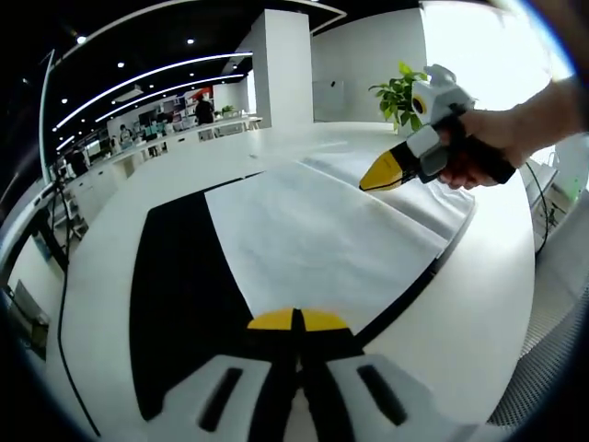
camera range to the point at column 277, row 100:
2.414 meters
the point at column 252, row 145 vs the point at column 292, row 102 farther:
the point at column 292, row 102
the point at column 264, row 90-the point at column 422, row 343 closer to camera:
the point at column 422, row 343
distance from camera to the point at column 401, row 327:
0.104 meters
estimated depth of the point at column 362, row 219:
0.197 meters
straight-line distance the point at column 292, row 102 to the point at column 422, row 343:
3.071 meters
